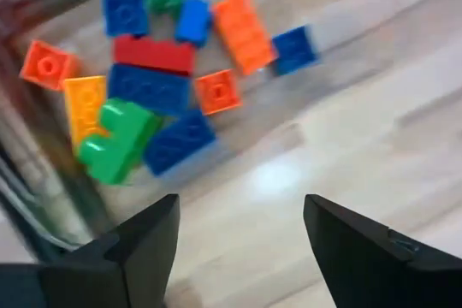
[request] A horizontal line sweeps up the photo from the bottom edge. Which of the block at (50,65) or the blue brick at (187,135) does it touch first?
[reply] The blue brick
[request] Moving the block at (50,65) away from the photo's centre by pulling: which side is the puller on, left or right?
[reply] Left
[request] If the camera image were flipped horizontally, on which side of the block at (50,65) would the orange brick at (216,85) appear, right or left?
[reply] Left
